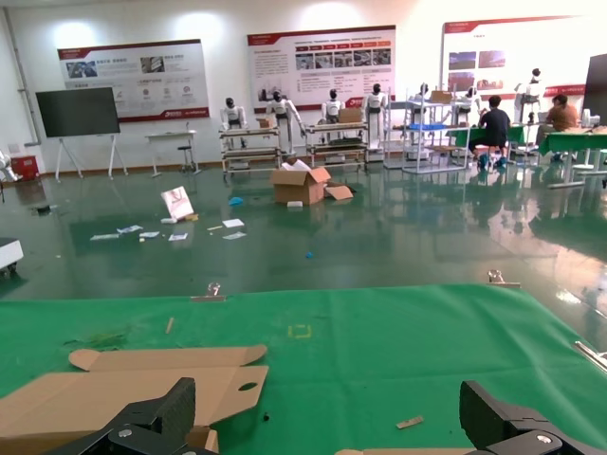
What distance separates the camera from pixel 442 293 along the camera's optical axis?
0.730m

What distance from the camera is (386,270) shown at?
9.442ft

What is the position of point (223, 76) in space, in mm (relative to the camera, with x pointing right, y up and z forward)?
(-1416, 2645, 6373)

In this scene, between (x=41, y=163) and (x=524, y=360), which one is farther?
(x=41, y=163)

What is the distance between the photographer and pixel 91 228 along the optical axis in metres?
4.079

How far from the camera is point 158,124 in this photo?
6.537m

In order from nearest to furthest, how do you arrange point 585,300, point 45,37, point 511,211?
point 585,300, point 511,211, point 45,37

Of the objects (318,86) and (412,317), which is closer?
(412,317)

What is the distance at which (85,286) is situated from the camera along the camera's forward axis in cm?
276.1

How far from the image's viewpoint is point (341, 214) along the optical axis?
4.272m

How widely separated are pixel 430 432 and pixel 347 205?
429.1cm

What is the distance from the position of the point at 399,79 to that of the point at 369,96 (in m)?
0.595

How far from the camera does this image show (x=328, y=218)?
4.171 metres

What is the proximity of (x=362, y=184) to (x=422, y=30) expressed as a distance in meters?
2.946

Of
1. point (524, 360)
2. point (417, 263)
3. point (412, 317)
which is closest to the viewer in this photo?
point (524, 360)

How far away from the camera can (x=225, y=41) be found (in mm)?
6218

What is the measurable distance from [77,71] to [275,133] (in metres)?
3.452

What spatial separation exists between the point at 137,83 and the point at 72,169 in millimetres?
1964

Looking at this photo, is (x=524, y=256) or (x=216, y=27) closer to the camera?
(x=524, y=256)

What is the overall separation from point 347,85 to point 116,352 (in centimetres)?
660.1

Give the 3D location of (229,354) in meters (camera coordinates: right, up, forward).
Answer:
(-0.117, -0.193, 0.575)

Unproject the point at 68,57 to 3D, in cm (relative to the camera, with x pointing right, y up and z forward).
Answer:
(-392.3, 286.0, 608.5)

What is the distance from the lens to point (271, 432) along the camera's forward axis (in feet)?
1.411
